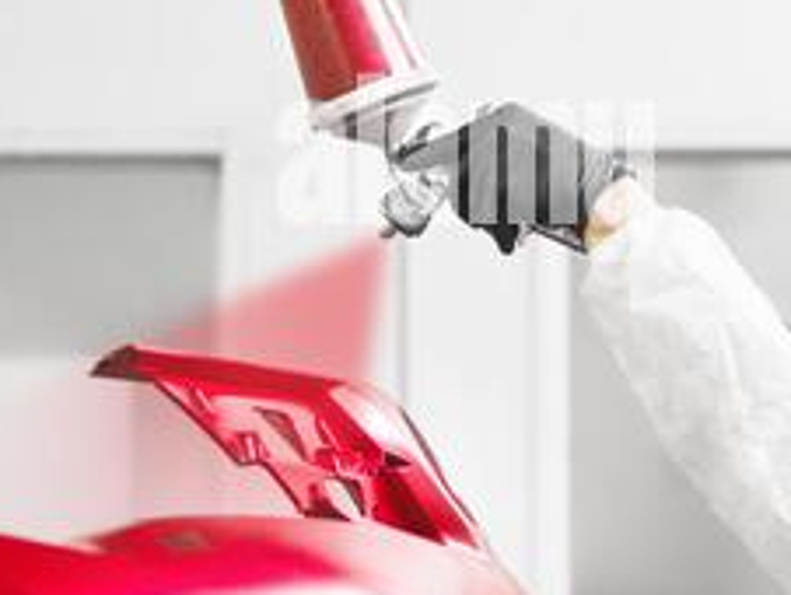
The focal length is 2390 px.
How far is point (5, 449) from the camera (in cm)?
211.0
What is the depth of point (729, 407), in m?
1.75
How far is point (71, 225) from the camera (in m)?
2.13
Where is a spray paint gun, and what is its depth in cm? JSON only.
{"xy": [376, 85], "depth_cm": 187.6}
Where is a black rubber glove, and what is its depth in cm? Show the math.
Position in the image: (519, 173)
Endpoints: (400, 152), (628, 173)
Size in the image = sqrt((628 - 400)**2 + (173 - 152)**2) = 229 px
Actual size ~ 17.6 cm
Depth = focal length * actual size / size in the image = 2390 * 17.6 / 229 = 183.7 cm
